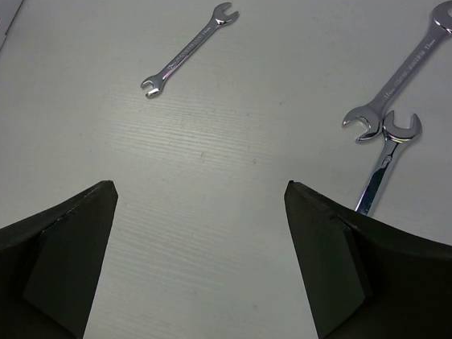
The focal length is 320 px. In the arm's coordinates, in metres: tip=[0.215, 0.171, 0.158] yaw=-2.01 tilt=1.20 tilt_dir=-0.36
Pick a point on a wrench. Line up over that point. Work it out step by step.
Wrench: pixel (190, 49)
Spot straight below the gripper: (235, 221)
Offset right in the image ≈ -0.044 m
Offset up in the image ≈ 0.195 m
Image right, in the arm's axes = (cos(yaw), sin(yaw)) = (cos(-2.01), sin(-2.01)) = (-0.425, -0.905)
Image up, in the arm's axes = (-sin(yaw), cos(yaw)) = (0.905, -0.425)
Move = offset right × image right + offset up × image up = -0.044 × (-0.425, -0.905) + 0.195 × (0.905, -0.425) = (0.195, -0.043) m
New position = tip + move = (0.215, 0.171) + (0.195, -0.043) = (0.410, 0.128) m
Distance to move = √(0.195² + (-0.043)²) = 0.200 m
Lined up to begin with (within 0.02 m)? 0.200 ≥ 0.02, so no
